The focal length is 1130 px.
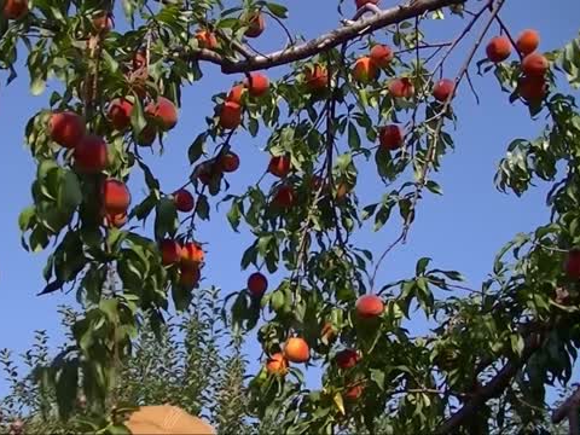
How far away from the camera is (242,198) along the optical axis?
3392 millimetres

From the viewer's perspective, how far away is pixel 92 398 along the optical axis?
1894mm

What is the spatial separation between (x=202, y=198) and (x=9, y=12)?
755 millimetres

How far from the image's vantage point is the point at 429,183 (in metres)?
3.47

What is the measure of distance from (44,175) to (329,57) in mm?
1644

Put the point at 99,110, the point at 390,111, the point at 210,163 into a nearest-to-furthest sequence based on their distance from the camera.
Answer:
the point at 99,110 → the point at 210,163 → the point at 390,111

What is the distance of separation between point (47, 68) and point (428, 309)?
1.41m

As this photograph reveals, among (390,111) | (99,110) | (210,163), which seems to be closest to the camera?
(99,110)

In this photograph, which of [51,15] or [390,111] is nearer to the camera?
[51,15]

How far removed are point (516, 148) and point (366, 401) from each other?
4.46 ft

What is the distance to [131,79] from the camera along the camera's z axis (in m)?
2.35

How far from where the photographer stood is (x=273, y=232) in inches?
124

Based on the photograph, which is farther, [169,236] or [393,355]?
[393,355]

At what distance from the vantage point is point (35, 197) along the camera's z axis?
6.53 feet

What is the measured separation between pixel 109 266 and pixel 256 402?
1.18 metres

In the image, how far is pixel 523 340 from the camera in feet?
11.1

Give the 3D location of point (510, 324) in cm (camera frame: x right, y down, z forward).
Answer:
(66, 32, 342)

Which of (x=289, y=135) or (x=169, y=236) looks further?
(x=289, y=135)

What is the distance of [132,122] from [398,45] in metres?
1.87

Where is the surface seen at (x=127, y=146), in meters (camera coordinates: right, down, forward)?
(-0.36, -0.16, 2.50)

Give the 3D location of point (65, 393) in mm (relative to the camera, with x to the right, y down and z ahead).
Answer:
(-379, 298, 1908)

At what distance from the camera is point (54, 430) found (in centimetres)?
212

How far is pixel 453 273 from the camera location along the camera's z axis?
3.27m
